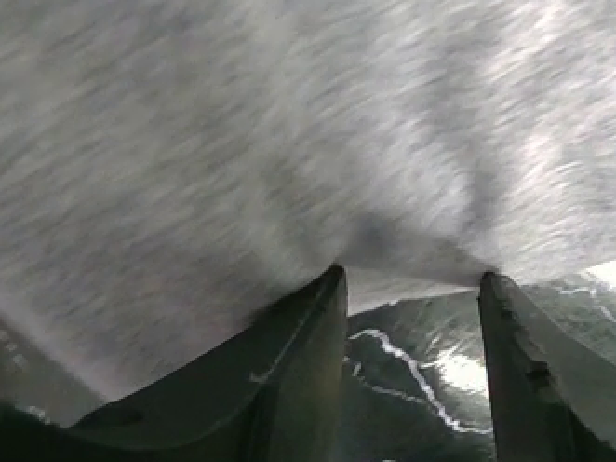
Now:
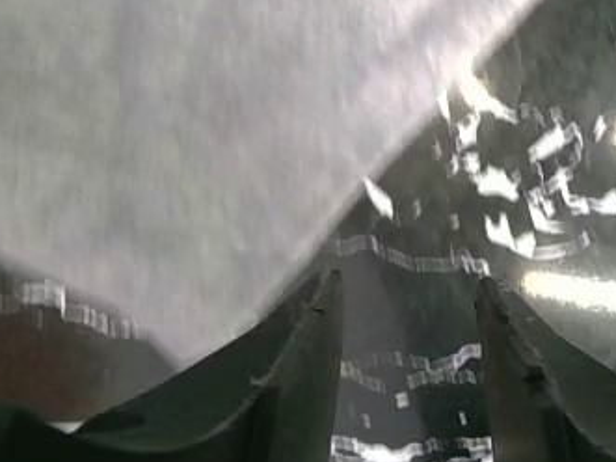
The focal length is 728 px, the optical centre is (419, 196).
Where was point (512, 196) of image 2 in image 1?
out of view
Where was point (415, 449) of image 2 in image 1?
out of view
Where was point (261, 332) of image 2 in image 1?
on the gripper
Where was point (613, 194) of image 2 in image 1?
out of view
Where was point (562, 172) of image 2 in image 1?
out of view
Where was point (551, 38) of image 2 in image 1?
out of view
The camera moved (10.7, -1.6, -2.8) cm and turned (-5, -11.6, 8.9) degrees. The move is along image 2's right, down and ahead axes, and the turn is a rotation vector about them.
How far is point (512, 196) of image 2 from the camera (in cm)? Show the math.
In image 1: out of view, so can't triangulate
Depth ≈ 22.8 cm
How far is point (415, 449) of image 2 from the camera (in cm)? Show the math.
In image 1: out of view, so can't triangulate
Depth ≈ 28.3 cm
